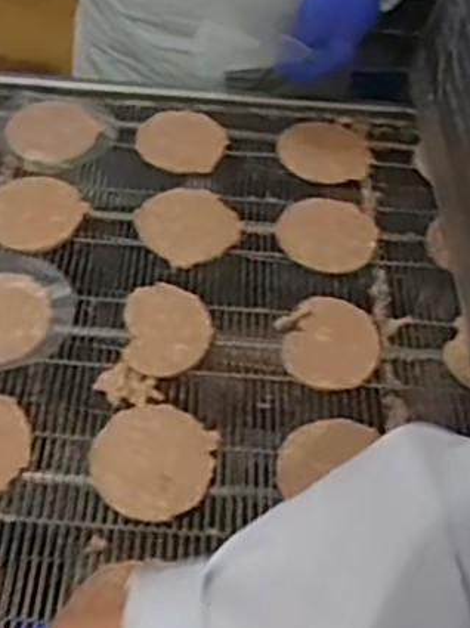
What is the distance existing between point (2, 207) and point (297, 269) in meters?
0.270

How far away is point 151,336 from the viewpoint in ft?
2.250

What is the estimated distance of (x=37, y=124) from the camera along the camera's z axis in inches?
32.10

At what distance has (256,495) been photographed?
619mm

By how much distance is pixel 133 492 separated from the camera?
60.2cm

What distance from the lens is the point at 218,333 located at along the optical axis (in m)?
0.693

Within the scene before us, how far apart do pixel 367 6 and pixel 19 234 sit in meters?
0.427

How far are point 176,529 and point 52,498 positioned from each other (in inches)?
3.55

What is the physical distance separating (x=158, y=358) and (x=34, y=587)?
191 millimetres

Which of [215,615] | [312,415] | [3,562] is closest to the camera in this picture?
[215,615]

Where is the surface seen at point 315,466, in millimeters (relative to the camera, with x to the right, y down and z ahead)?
(57, 108, 630)

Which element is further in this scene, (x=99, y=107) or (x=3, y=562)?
(x=99, y=107)

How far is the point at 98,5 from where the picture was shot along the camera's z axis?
97.6cm

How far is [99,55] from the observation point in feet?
3.329

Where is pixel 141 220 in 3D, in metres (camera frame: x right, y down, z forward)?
(-0.086, -0.085, 0.769)

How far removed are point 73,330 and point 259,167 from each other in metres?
0.259

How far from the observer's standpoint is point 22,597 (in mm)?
564

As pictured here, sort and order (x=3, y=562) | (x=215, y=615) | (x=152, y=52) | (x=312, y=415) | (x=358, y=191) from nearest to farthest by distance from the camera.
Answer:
1. (x=215, y=615)
2. (x=3, y=562)
3. (x=312, y=415)
4. (x=358, y=191)
5. (x=152, y=52)

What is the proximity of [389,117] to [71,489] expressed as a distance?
512 millimetres

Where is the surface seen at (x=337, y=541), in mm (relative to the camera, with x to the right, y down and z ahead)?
(44, 97, 382)

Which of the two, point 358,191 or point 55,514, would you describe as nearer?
point 55,514

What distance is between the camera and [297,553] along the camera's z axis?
15.22 inches

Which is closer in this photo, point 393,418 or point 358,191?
point 393,418
